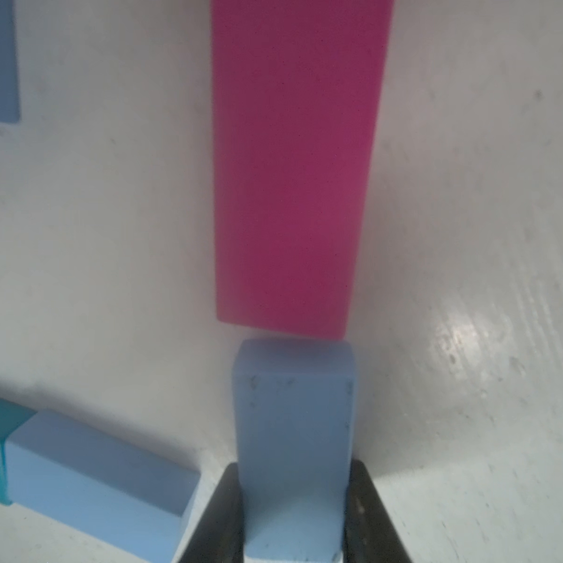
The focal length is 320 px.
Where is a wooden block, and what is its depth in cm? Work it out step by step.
Location: (83, 477)
Edges: (6, 446), (185, 522)
Size in the image = √((185 − 6)² + (522 − 446)²) = 194 px
Real size ≈ 5.6 cm
Depth = focal length × real size / size in the image = 320 × 5.6 / 194 = 9.2 cm
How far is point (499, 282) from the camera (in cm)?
6.8
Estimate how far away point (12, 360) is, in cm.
9.9
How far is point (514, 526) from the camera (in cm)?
9.0
